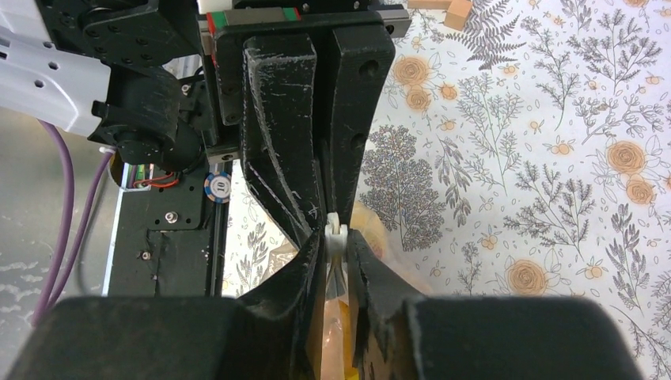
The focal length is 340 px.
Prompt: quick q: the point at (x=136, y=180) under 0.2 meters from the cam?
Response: no

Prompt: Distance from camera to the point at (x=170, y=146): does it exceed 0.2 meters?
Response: yes

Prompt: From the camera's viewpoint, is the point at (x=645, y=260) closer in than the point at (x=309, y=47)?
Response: no

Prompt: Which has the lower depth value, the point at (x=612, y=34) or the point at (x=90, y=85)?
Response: the point at (x=90, y=85)

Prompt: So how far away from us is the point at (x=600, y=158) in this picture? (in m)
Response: 0.384 meters

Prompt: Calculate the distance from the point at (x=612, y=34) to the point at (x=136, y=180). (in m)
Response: 0.626 meters

